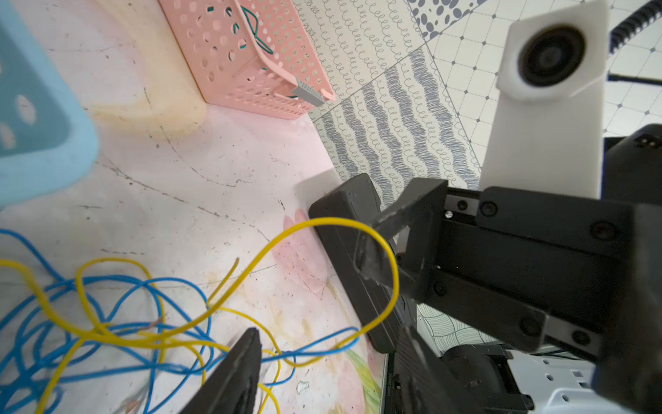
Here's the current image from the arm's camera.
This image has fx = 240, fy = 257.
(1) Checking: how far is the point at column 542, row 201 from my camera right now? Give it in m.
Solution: Roughly 0.111 m.
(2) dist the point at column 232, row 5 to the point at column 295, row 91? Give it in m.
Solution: Roughly 0.090 m.
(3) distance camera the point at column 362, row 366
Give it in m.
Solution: Roughly 0.321 m.
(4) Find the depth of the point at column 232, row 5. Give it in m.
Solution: Roughly 0.211 m.
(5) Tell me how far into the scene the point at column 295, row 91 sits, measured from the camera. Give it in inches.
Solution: Roughly 10.8 in.
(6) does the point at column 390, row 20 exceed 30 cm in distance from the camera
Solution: Yep.
